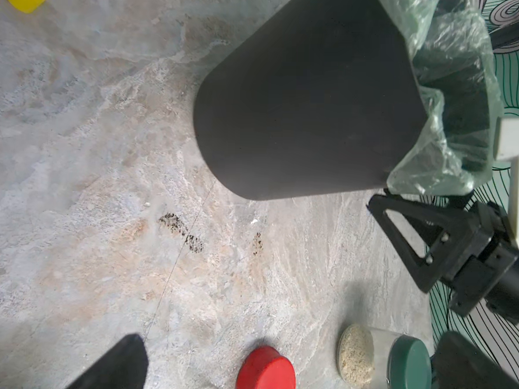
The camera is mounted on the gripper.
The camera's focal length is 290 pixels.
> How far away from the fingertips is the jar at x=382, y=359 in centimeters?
38 cm
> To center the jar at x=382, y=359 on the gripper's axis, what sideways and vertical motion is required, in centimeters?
right 13 cm / down 31 cm
